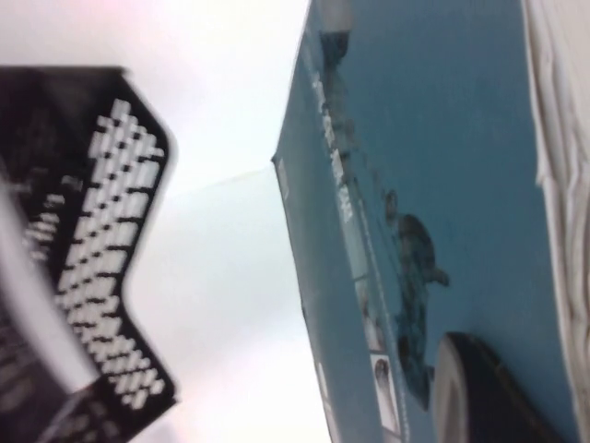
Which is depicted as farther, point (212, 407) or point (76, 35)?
point (212, 407)

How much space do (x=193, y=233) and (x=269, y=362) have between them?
0.231 m

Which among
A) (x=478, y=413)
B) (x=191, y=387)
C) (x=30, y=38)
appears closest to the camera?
(x=478, y=413)

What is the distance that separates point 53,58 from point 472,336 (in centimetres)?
43.8

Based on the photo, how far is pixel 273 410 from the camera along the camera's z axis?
2.462 feet

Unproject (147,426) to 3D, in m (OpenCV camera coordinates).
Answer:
(-0.134, 0.184, 0.521)

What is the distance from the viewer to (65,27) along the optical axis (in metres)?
0.432

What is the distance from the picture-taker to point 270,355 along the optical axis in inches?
31.90

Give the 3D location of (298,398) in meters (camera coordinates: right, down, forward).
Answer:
(0.010, 0.241, 0.793)

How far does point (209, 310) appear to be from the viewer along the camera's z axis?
0.788 m

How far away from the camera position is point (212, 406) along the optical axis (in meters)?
0.692

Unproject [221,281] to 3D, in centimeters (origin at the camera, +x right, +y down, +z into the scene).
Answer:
(-10.5, 8.0, 83.9)

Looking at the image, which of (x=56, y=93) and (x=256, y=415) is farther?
(x=256, y=415)

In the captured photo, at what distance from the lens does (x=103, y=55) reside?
0.485 metres

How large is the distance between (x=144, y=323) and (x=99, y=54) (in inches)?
13.72

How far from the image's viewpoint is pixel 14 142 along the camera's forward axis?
452 mm

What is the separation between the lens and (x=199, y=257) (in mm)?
841

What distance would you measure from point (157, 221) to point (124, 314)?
324 millimetres

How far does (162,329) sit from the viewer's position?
71.7 cm

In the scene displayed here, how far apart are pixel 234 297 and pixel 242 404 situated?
17.0 cm

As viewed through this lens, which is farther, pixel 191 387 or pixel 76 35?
pixel 191 387

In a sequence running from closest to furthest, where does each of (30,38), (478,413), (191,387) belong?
(478,413) → (30,38) → (191,387)

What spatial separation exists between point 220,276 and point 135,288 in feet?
0.497
